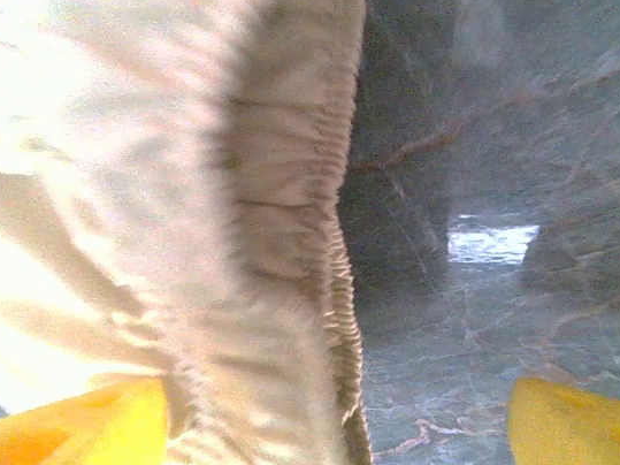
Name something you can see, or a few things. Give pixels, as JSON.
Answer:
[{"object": "gathered waistband", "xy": [299, 305]}]

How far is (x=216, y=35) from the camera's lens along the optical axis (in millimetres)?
90

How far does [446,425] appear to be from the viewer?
0.449 feet

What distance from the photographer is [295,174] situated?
0.324 feet

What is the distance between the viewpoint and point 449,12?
85mm

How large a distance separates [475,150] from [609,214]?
3.0cm

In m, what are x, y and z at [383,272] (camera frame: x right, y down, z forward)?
(0.020, 0.011, 0.120)

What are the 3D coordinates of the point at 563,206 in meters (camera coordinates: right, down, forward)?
(0.054, -0.005, 0.092)

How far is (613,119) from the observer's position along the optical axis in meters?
0.081

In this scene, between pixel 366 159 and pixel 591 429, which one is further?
pixel 366 159

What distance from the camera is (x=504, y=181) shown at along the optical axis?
0.312 ft

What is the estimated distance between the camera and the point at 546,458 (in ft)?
0.252

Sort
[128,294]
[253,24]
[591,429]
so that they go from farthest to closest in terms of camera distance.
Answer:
[128,294] > [253,24] > [591,429]

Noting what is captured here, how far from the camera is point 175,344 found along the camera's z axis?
109 mm

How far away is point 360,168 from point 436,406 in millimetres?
78

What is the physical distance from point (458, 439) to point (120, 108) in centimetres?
13.2

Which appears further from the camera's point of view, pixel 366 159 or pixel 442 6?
pixel 366 159

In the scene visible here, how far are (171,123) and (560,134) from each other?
7.9 cm
